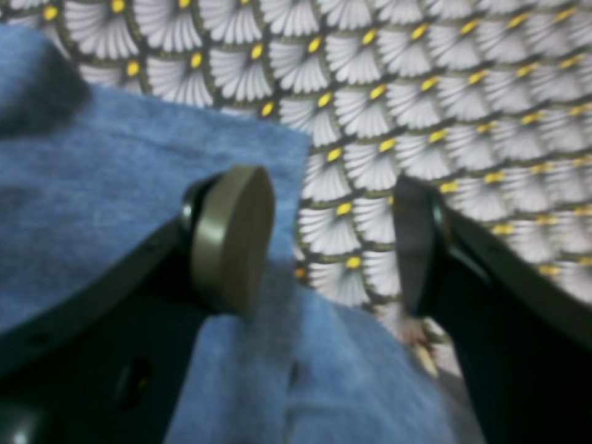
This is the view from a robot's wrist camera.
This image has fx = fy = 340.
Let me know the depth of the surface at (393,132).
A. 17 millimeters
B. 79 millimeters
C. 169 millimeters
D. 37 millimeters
C.
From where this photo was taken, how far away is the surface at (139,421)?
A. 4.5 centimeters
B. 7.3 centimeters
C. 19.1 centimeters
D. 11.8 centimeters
B.
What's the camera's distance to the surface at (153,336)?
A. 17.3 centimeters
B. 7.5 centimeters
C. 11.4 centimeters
B.
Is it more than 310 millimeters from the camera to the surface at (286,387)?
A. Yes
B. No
B.
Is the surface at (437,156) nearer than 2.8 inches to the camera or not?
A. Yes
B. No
B.
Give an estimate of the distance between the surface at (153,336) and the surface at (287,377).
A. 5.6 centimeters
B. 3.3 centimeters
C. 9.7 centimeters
C.
